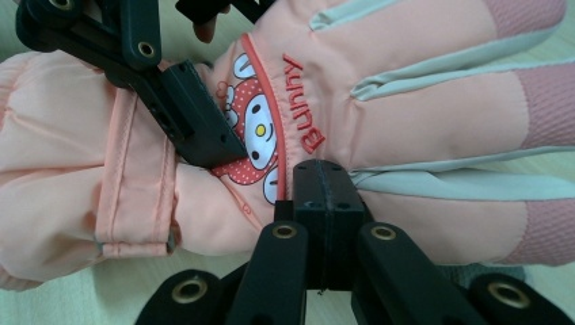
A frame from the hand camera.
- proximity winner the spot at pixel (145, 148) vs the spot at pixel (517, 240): the spot at pixel (517, 240)
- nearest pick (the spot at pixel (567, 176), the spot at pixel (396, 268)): the spot at pixel (396, 268)
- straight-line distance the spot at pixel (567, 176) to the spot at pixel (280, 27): 17.3cm
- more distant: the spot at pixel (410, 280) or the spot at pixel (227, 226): the spot at pixel (227, 226)
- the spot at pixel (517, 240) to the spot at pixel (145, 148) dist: 13.9cm
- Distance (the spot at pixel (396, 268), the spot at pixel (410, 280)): 0.3cm
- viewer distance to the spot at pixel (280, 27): 12.9cm
